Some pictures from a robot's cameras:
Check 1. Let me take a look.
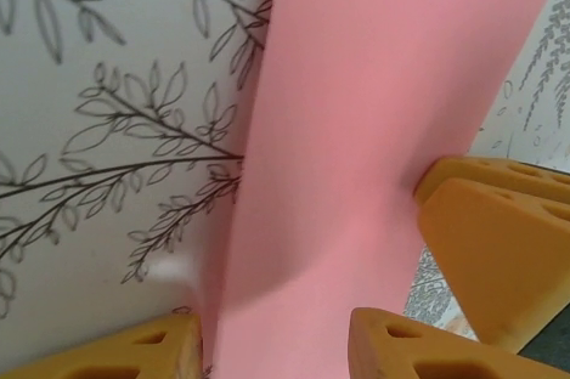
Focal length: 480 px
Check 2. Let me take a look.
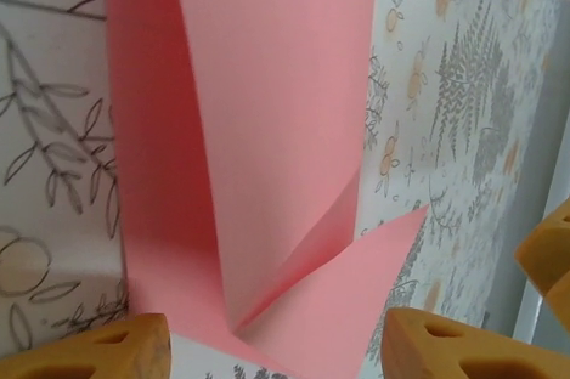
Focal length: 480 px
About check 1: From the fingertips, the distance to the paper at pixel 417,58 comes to 6.7 cm.
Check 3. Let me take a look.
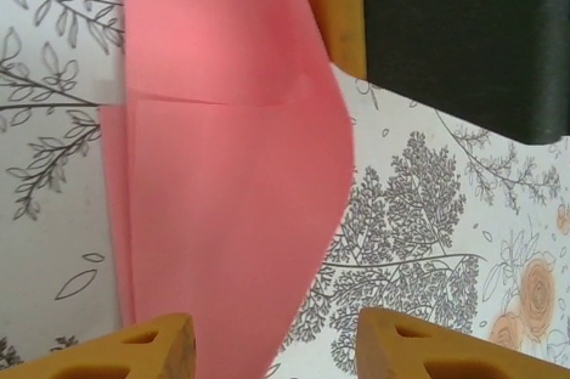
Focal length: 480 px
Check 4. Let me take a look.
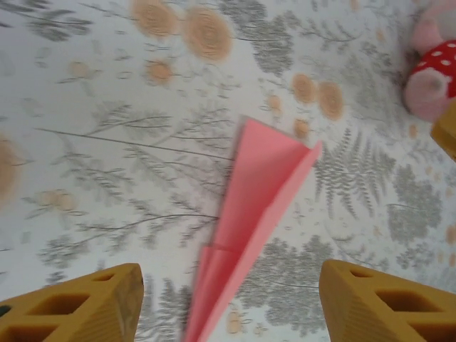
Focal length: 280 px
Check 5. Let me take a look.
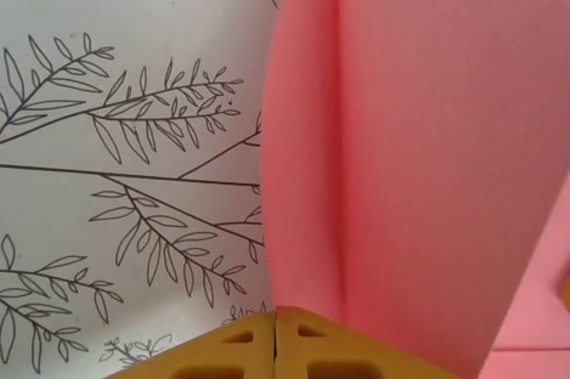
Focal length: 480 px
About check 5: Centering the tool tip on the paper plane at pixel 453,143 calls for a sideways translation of 2.7 cm right.
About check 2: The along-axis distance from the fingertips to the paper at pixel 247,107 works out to 3.0 cm.
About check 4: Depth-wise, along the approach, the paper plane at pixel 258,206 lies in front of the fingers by 12.2 cm.
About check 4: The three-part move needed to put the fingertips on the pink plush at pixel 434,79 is 23.9 cm right, 3.0 cm up and 27.2 cm forward.
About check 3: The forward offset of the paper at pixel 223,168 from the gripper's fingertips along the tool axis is 4.0 cm.
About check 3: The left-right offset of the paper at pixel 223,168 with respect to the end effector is 1.3 cm left.
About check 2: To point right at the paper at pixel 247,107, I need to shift 0.6 cm left and 3.6 cm up.
